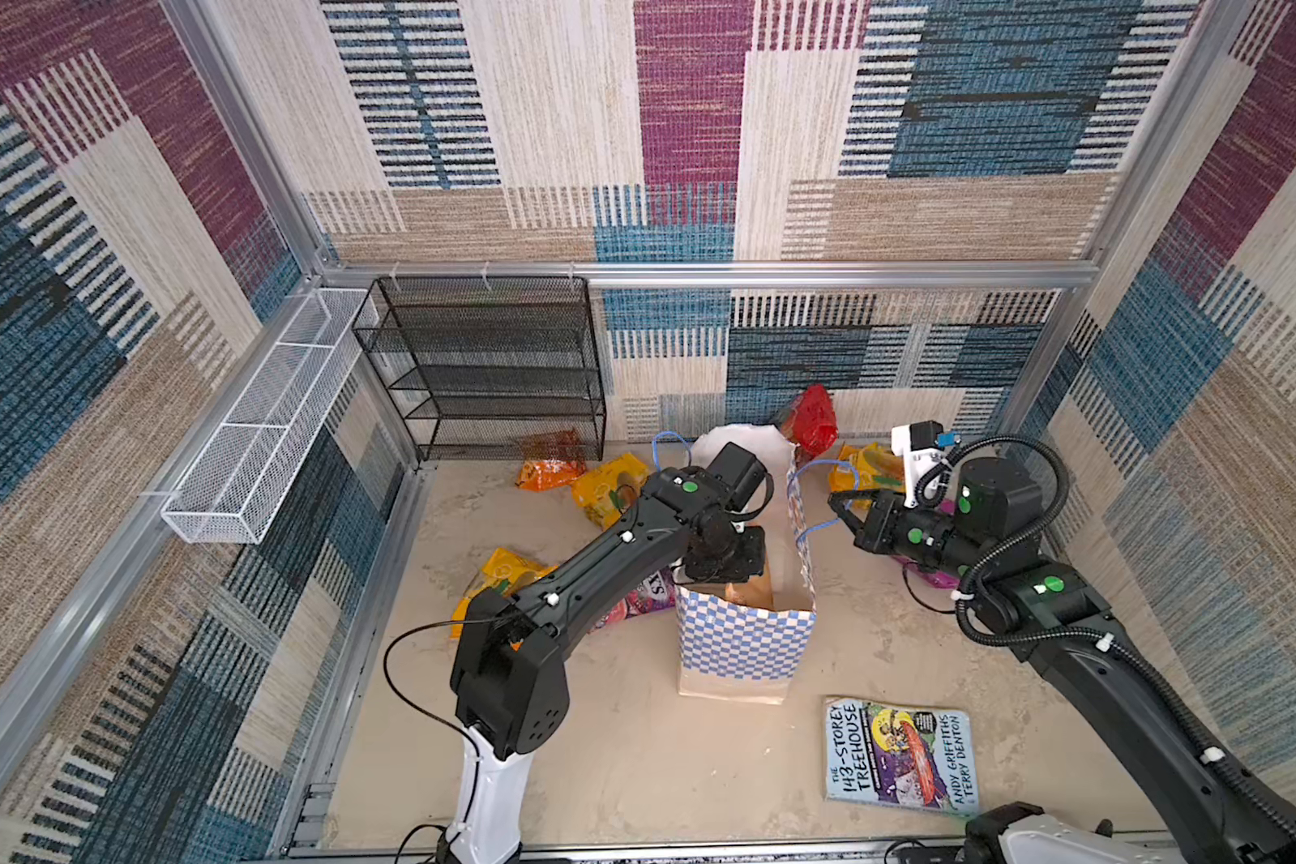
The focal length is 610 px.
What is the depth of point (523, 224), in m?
0.919
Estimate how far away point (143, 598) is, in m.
0.646
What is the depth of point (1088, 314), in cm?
102.2
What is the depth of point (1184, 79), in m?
0.783
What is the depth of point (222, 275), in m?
0.768
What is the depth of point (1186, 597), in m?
0.828
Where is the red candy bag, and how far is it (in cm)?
(814, 419), 110.3 cm
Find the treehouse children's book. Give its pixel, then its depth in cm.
(891, 754), 82.9 cm
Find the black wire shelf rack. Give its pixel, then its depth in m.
(519, 355), 1.110 m
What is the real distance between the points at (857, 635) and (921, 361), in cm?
53.5
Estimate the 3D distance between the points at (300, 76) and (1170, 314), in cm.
117.9
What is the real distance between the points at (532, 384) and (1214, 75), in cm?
107.2
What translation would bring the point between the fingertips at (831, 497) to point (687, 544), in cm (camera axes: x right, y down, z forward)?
-17.2, 4.9, -10.5
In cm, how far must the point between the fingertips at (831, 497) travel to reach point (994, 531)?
21.3
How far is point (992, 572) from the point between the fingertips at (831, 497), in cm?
22.0
